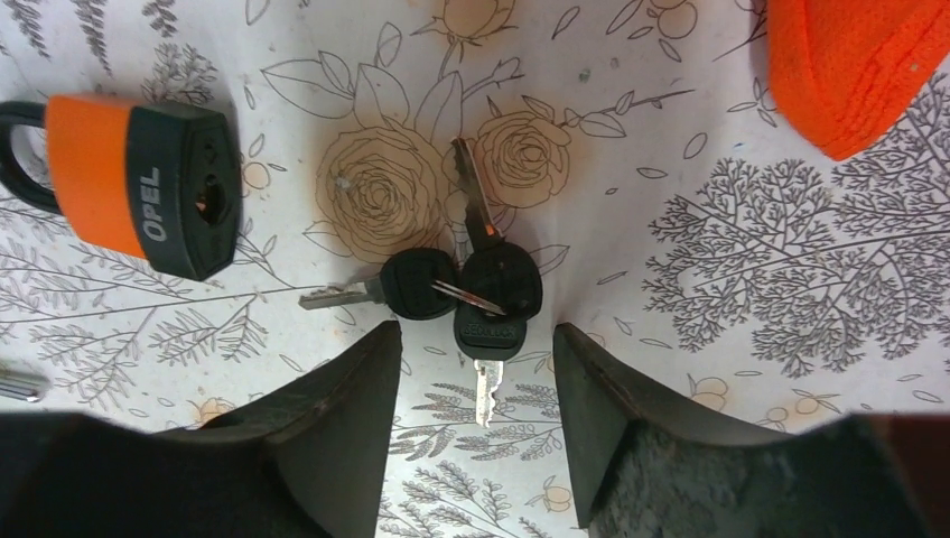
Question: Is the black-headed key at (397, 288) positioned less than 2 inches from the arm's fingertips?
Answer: Yes.

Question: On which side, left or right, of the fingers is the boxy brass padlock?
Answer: left

